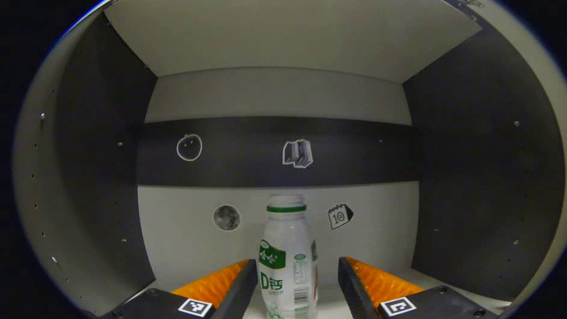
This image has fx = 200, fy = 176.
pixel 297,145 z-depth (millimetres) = 287
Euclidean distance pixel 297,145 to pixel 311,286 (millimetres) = 215
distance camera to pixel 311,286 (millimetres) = 152
